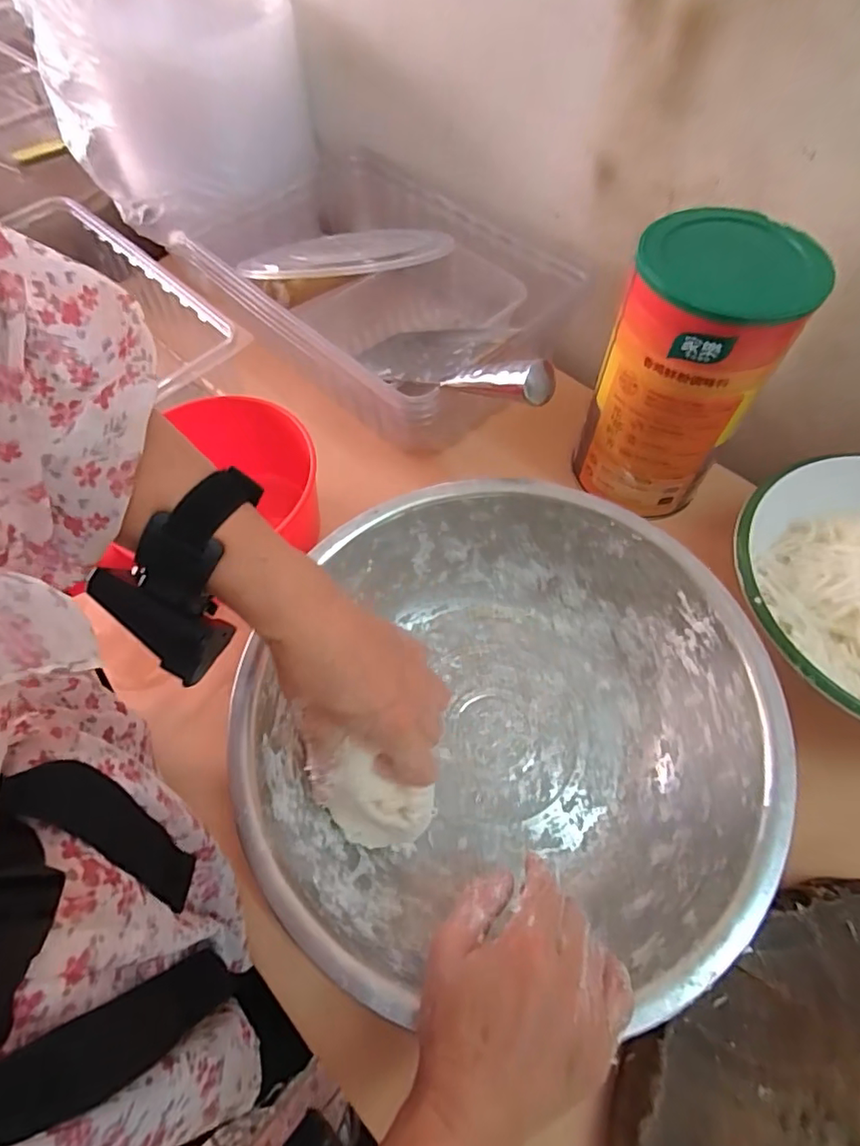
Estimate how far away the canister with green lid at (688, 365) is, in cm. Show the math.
Edges: (766, 216), (582, 488)
Actual size ≈ 27.7 cm
Apparent size = √((766 - 582)² + (488 - 216)²) = 328 px
Focal length ≈ 540 px
Depth = focal length × actual size / apparent size = 540 × 27.7 / 328 = 45.6 cm
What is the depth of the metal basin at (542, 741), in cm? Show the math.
Edges: (229, 759), (795, 759)
Actual size ≈ 41.0 cm
Apparent size = 795 - 229 = 566 px
Depth = focal length × actual size / apparent size = 540 × 41.0 / 566 = 39.1 cm
